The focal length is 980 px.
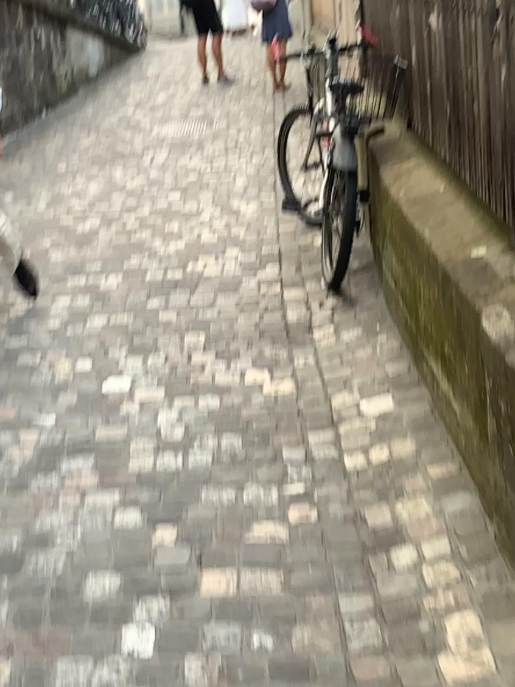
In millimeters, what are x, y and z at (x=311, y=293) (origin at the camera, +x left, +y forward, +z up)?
(-241, 4321, 220)

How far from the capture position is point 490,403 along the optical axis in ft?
7.33

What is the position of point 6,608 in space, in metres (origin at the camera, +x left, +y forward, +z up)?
(0.61, 2.38, -0.64)

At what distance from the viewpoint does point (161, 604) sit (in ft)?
7.76

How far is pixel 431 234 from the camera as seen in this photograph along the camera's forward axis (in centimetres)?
295

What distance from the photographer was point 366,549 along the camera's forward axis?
251cm

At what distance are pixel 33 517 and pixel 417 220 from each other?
149 centimetres

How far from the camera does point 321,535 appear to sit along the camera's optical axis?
259cm

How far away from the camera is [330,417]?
3.21 meters

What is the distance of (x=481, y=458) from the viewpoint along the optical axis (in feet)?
8.02

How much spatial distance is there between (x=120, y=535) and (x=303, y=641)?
25.4 inches

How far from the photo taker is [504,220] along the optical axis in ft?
8.54

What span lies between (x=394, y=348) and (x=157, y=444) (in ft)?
3.34

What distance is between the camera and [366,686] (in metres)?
2.08

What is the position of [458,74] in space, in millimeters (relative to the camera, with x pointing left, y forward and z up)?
(-604, 2926, 808)
